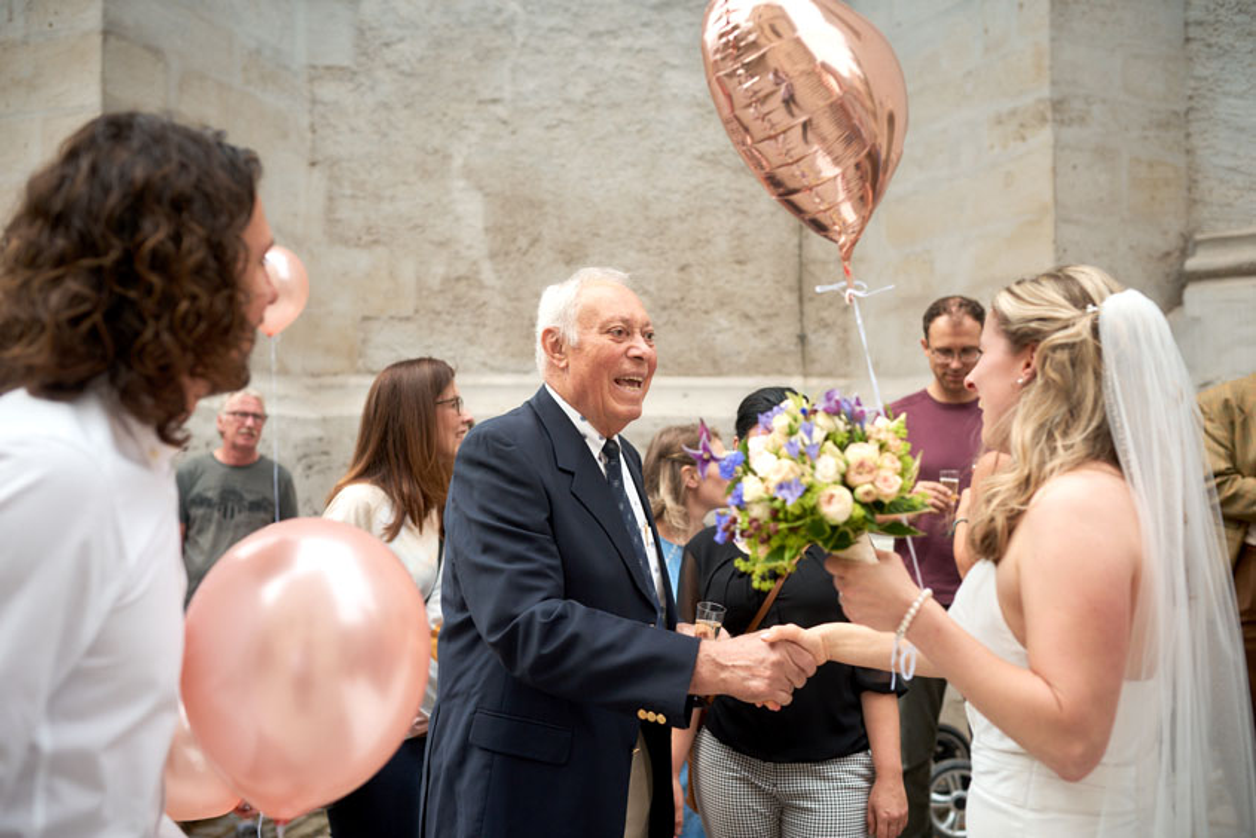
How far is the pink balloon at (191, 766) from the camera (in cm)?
175.7
